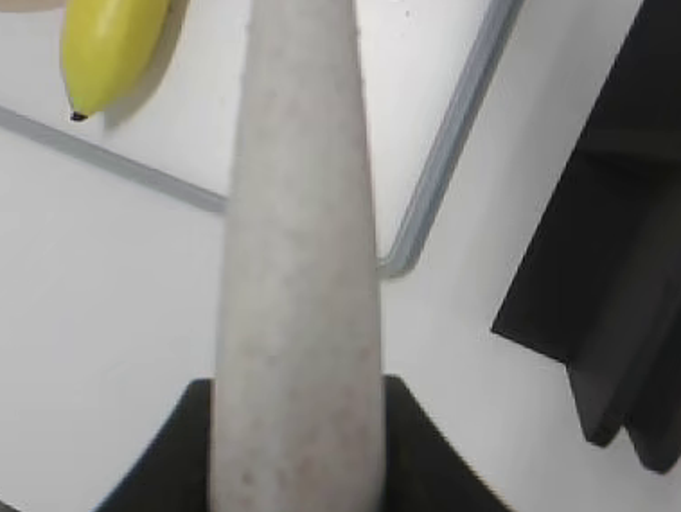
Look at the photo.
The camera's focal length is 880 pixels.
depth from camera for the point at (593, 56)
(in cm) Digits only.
32.5
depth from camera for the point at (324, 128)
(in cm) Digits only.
9.5
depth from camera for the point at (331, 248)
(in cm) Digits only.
9.0
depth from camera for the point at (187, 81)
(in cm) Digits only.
35.3
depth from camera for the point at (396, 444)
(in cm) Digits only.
9.7
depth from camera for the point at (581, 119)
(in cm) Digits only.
32.8
